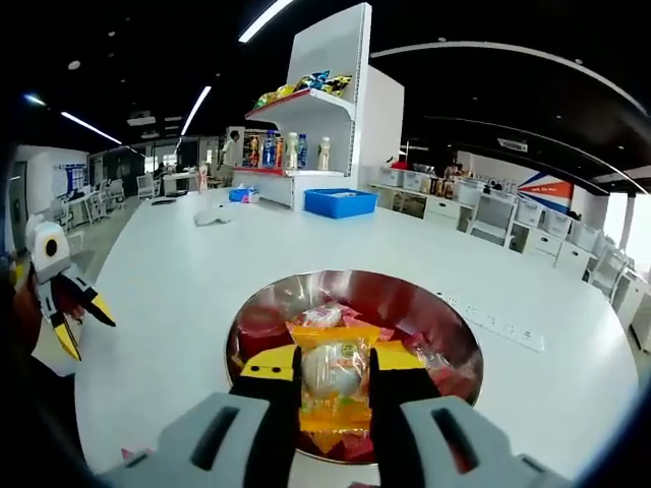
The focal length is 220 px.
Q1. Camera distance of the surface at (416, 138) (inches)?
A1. 209.2 in

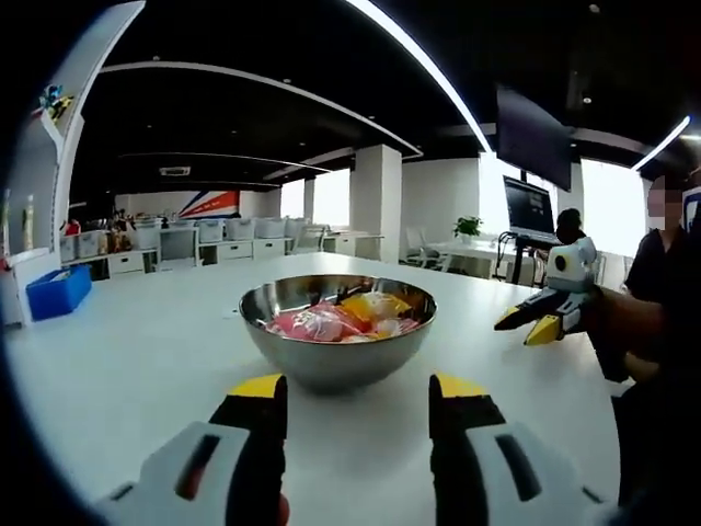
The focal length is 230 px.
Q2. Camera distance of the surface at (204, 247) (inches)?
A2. 75.0 in

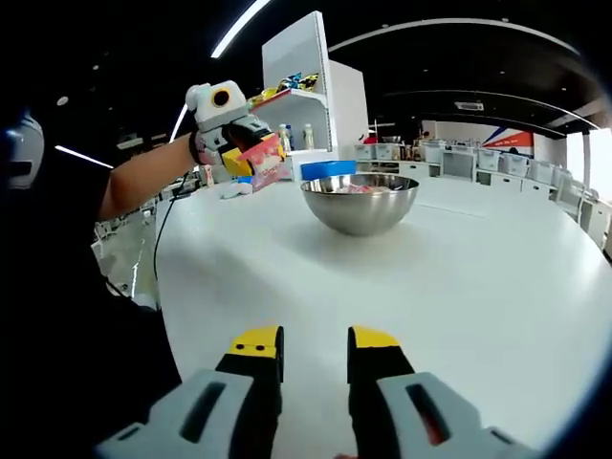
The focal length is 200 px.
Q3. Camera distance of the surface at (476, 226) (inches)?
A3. 12.7 in

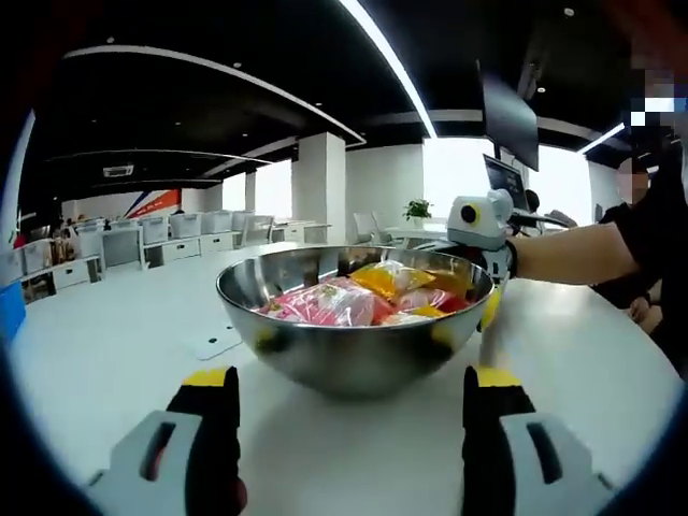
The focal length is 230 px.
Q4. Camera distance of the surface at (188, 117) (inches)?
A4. 94.8 in

